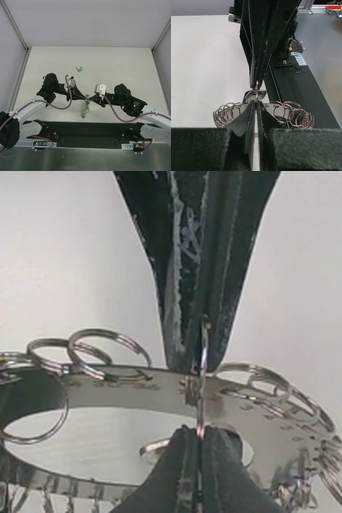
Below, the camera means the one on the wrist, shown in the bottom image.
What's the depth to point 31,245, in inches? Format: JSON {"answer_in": 16.7}
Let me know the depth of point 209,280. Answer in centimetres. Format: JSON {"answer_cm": 14.8}
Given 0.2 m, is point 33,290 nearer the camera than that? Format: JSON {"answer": false}
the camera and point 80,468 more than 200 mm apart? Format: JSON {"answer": true}
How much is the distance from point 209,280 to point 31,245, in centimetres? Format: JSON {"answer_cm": 29.9}
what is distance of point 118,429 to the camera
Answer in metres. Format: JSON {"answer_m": 0.368}
